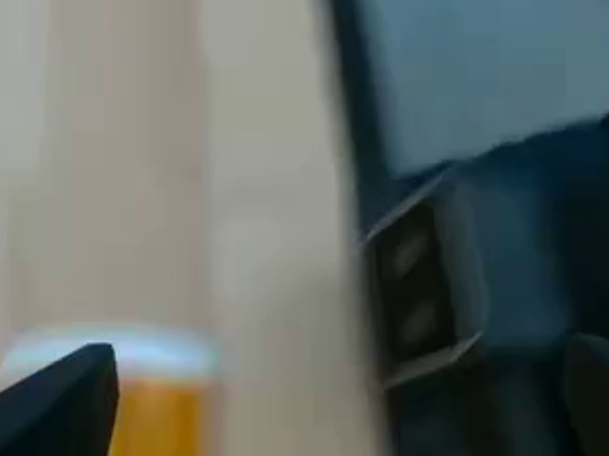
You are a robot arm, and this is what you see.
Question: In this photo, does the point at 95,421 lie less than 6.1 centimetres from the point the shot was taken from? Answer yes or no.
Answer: No.

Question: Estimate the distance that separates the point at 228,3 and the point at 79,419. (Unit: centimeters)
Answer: 17.3 centimetres or so.

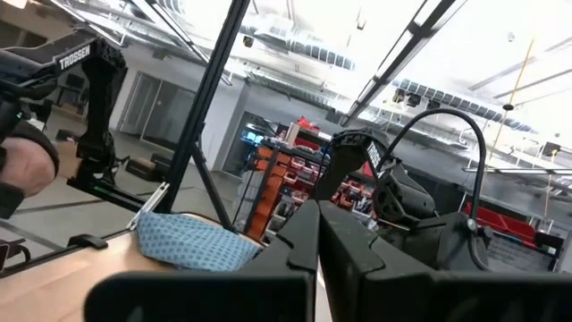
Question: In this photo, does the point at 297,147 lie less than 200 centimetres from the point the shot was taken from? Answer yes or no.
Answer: No.

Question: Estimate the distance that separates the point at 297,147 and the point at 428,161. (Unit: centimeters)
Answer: 298.9 centimetres or so.

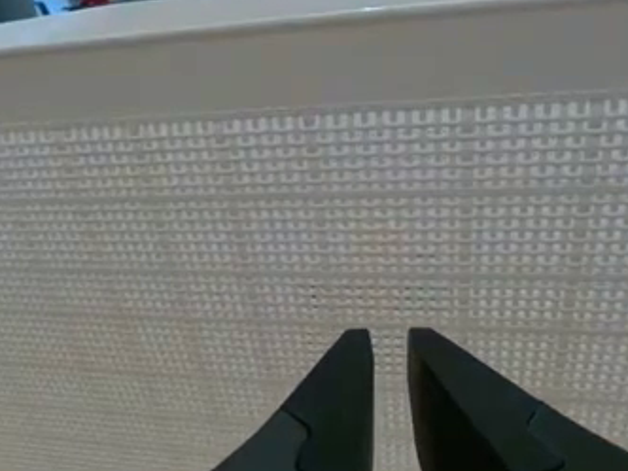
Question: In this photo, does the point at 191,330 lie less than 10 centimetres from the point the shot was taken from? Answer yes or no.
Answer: No.

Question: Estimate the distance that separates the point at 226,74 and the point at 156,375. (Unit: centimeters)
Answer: 12.4 centimetres or so.

